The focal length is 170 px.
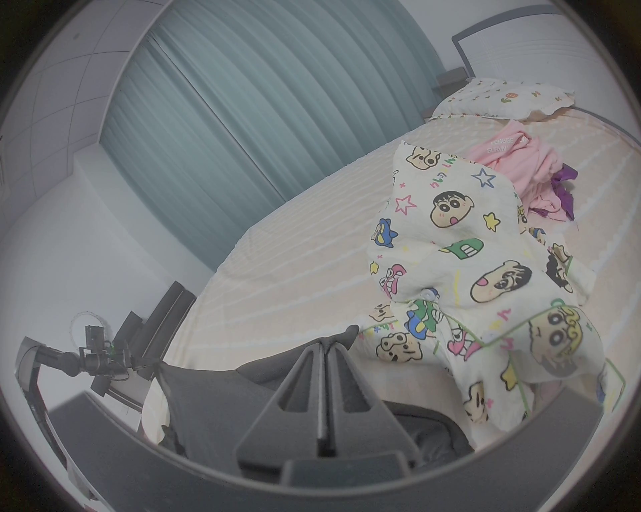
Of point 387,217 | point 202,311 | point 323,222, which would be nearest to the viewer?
point 387,217

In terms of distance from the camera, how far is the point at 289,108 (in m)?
1.03

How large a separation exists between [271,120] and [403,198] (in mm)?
1409

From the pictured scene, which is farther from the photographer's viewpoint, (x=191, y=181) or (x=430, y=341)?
(x=191, y=181)

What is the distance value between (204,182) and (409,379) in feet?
6.53

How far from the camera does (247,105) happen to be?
1010 mm

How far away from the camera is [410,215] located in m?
0.18

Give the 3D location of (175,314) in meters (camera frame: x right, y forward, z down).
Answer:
(-1.686, 1.591, 0.685)

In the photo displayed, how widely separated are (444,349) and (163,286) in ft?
8.45

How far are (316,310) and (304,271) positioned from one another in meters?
0.13

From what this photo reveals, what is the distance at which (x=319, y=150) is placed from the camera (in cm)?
121.1

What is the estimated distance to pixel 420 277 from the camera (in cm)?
15.3

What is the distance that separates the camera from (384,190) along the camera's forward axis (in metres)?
0.46

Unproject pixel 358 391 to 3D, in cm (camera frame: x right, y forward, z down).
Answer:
(1.5, 5.5, 5.2)

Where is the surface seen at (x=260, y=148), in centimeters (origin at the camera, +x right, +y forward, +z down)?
(-48.6, 123.3, -87.4)

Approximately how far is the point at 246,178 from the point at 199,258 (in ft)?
4.81

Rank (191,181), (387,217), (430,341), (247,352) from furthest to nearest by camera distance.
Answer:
(191,181) → (247,352) → (387,217) → (430,341)

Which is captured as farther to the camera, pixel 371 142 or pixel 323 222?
pixel 371 142

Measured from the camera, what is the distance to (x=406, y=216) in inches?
7.09

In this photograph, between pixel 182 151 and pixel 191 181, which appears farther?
pixel 191 181

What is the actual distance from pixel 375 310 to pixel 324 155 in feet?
4.33

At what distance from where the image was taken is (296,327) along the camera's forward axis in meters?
0.29

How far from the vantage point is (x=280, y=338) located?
29.0cm
